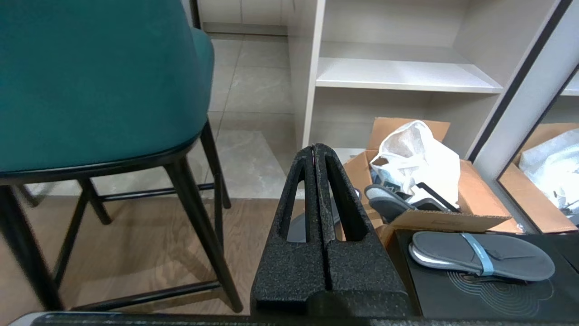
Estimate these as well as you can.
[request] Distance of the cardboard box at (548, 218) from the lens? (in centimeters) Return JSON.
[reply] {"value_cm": 79.1}
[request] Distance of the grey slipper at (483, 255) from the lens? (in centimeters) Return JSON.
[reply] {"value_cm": 62.6}
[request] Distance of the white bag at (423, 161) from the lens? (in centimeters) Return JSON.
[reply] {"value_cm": 84.9}
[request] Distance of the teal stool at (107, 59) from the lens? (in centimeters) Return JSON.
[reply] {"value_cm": 28.4}
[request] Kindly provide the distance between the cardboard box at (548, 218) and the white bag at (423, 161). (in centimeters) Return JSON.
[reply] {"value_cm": 36.1}
